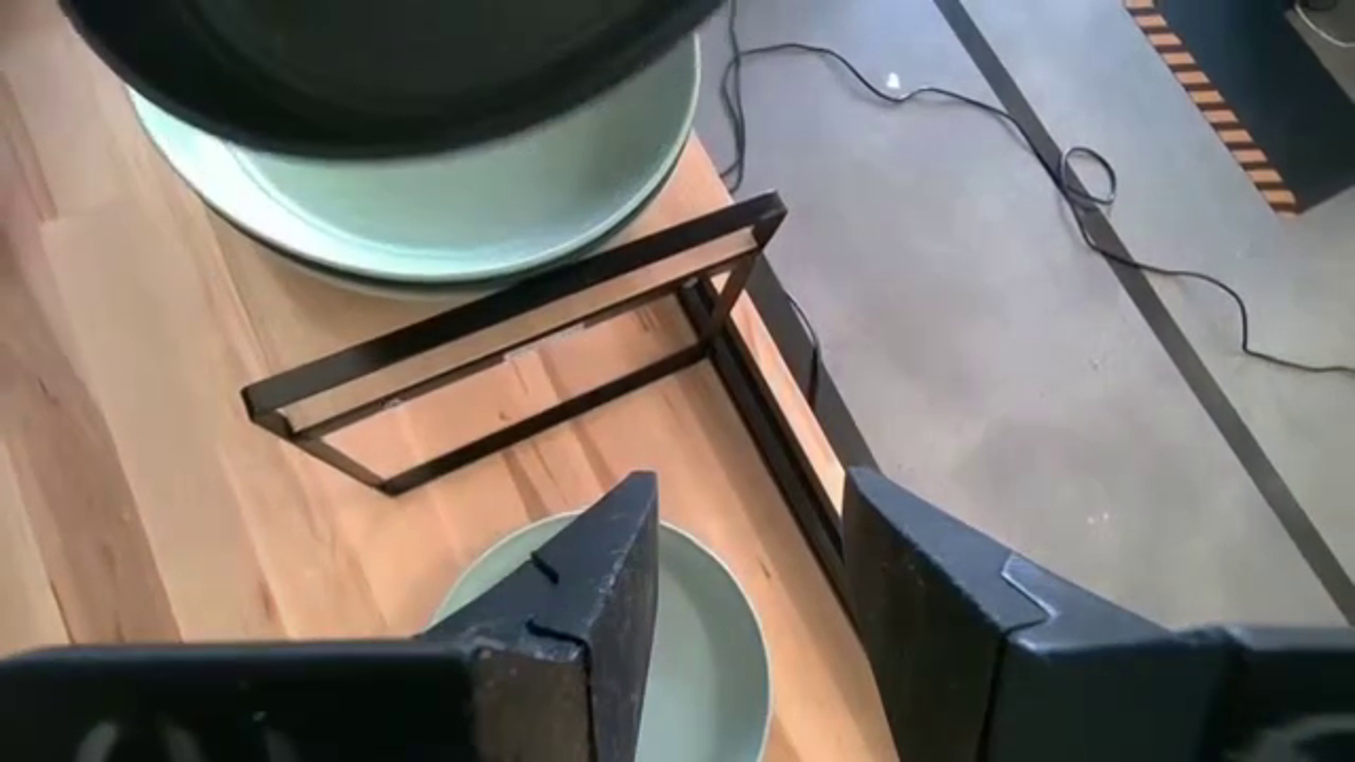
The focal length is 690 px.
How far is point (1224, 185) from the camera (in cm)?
178.9
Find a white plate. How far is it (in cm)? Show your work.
Position in the image: (468, 214)
Endpoints: (204, 197), (680, 148)
Apparent span = sqrt((680 - 204)^2 + (197 - 148)^2) = 479 px
Physical span: about 16.2 cm
Distance from the camera = focal length * physical span / apparent span = 690 * 16.2 / 479 = 23.3 cm
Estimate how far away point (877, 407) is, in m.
1.41
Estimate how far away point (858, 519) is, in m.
0.10
